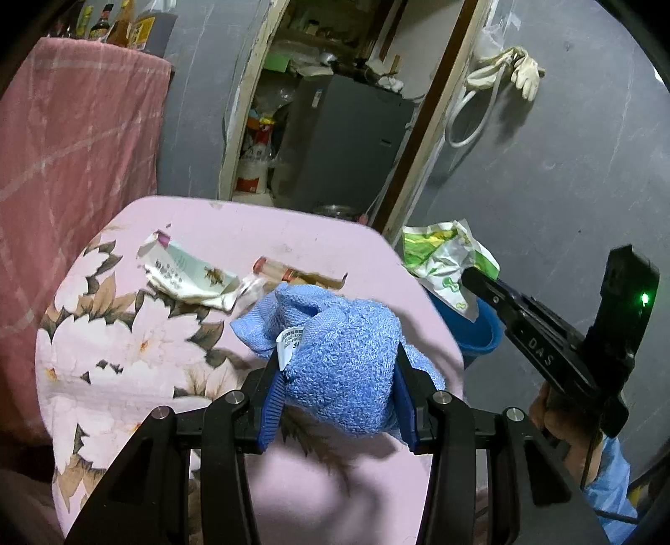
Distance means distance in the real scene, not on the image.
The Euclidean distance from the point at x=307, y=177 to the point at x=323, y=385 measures 1196 millimetres.
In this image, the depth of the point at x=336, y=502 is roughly 123 millimetres.
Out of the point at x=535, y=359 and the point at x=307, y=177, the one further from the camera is the point at x=307, y=177.
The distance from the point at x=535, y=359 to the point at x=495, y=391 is 810 millimetres.
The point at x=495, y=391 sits 699 millimetres from the camera.
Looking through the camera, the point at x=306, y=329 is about 110 millimetres away.
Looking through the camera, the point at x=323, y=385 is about 99 millimetres away.
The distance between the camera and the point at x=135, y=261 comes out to 210 millimetres.
